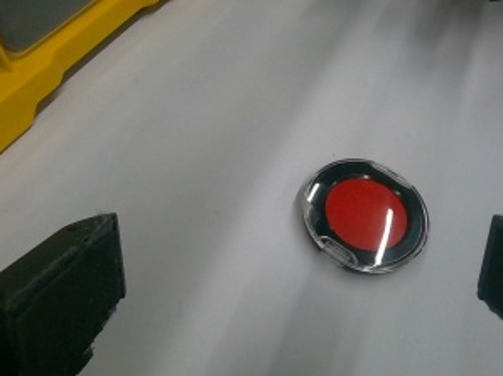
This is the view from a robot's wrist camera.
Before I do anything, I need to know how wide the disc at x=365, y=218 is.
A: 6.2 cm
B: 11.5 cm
A: 6.2 cm
